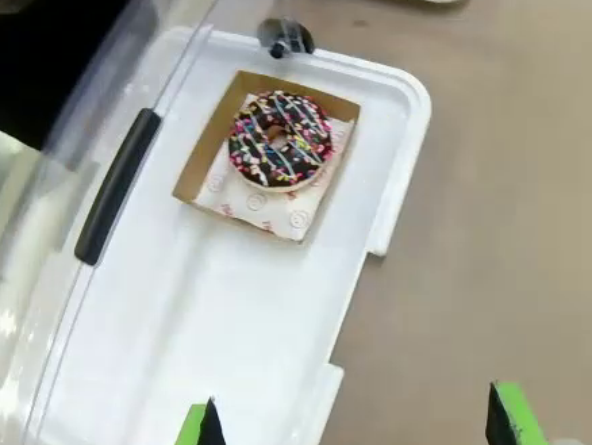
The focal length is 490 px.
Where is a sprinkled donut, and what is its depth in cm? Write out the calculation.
Pixel: (281, 146)
Endpoints: (243, 176), (315, 104)
Size in pixels = √((315 − 243)² + (176 − 104)²) = 102 px
Actual size ≈ 9.0 cm
Distance = focal length × actual size / size in pixels = 490 × 9.0 / 102 = 43.2 cm
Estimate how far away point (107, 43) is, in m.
0.306
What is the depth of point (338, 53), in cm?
48.4
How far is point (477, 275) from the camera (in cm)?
42.2
